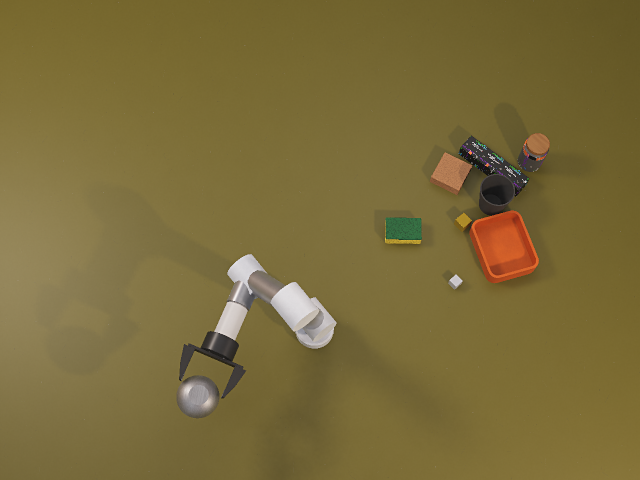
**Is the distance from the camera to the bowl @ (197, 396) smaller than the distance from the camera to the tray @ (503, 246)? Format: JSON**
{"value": true}

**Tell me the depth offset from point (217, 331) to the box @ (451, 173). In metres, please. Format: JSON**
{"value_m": 0.37}

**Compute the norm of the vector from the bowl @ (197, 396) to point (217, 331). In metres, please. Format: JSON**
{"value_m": 0.14}

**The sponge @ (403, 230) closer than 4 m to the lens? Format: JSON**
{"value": true}

